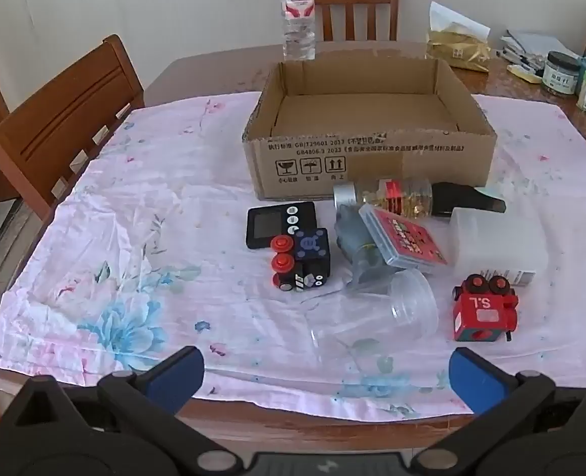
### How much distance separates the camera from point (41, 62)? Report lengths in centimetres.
Roughly 138.7cm.

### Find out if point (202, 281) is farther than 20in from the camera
No.

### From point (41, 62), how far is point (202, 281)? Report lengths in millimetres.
Roughly 1817mm.

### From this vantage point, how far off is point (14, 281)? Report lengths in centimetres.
Roughly 36.1cm.

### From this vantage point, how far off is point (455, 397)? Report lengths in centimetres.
Roughly 22.8cm.

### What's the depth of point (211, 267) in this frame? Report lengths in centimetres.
Roughly 34.3cm.

